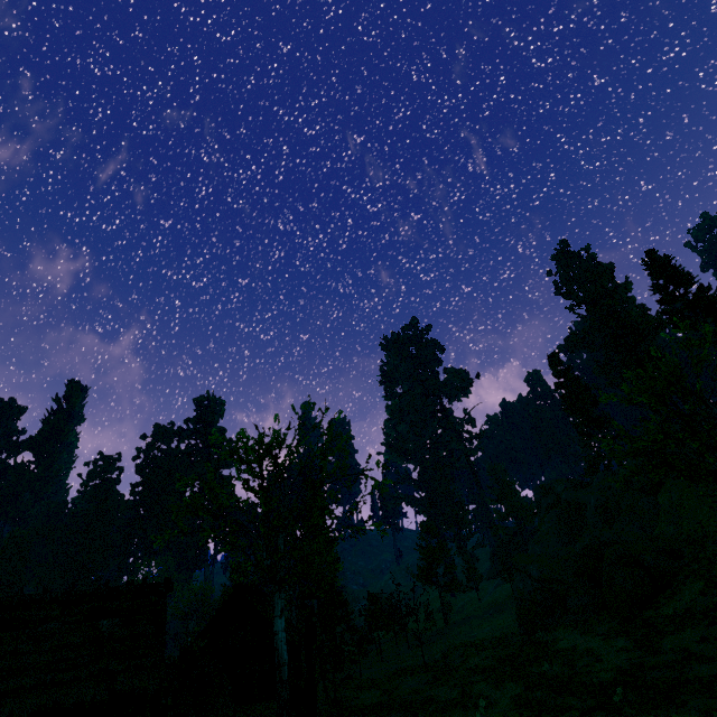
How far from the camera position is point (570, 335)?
65250 mm

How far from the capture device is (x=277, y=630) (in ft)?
63.1

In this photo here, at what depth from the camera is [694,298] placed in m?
33.5

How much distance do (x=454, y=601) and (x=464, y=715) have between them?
61.4 m

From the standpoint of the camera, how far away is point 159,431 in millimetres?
79000

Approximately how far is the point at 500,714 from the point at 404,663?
2621 centimetres

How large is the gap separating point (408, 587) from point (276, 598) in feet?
233

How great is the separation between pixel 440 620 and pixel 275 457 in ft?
170

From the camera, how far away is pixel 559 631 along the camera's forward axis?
968 inches

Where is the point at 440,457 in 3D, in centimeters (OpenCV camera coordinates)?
(1757, 2116, 7650)

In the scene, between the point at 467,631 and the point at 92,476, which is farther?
the point at 92,476

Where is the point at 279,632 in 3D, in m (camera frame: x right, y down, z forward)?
(-4.22, 14.65, 19.17)

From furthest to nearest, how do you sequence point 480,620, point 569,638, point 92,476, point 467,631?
point 92,476 → point 480,620 → point 467,631 → point 569,638

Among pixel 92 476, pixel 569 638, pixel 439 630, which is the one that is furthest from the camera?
pixel 92 476

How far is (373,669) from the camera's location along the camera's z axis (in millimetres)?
33969

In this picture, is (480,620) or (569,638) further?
(480,620)

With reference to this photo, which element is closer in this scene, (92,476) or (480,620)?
(480,620)

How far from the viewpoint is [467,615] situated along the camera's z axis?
42656 millimetres

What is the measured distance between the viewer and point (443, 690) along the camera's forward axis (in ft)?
58.1

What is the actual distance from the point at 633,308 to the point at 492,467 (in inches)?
1379

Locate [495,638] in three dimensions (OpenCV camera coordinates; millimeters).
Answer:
(11084, 22574, 28953)

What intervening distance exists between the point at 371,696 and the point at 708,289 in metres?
43.8

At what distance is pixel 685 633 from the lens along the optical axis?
15695 millimetres
